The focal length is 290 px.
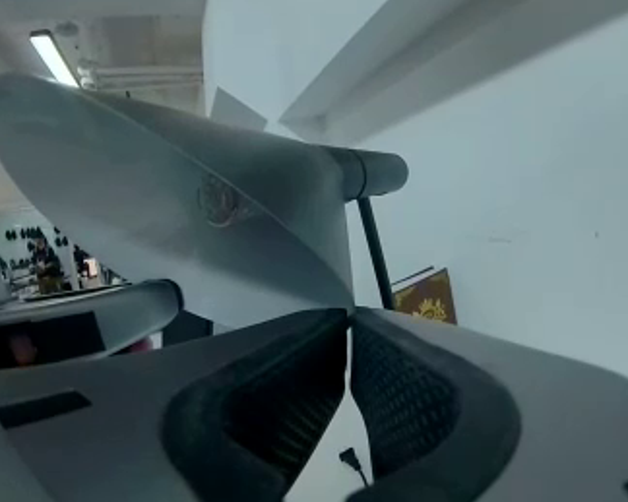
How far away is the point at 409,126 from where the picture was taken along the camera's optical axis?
598 millimetres

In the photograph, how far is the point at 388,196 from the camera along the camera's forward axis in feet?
2.419

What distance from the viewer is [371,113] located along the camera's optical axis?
2.305 feet

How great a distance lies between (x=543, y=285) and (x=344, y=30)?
1.994 feet

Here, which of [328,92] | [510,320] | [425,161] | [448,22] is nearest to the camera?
[448,22]

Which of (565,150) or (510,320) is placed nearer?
(565,150)

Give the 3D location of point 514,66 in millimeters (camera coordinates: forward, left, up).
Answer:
(337, -323, 280)

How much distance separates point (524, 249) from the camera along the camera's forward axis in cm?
44.1

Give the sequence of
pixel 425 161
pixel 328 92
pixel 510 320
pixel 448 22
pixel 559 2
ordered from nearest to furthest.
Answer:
pixel 559 2, pixel 448 22, pixel 510 320, pixel 425 161, pixel 328 92

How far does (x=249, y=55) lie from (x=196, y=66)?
2.480 metres

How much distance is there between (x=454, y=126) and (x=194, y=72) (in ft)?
10.362

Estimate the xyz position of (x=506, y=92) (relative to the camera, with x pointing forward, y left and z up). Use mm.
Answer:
(367, -318, 247)

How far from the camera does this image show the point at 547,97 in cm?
31.3

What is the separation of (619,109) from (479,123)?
23.8cm

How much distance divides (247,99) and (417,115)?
569 millimetres

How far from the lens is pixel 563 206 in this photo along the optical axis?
13.95 inches

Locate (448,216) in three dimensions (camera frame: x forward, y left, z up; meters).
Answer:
(0.579, -0.283, 0.064)

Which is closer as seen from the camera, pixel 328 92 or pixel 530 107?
pixel 530 107

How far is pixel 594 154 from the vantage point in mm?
285

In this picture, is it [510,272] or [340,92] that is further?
[340,92]

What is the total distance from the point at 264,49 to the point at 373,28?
23.19 inches

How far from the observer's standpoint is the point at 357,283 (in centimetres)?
101.5

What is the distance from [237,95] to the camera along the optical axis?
84.2 centimetres
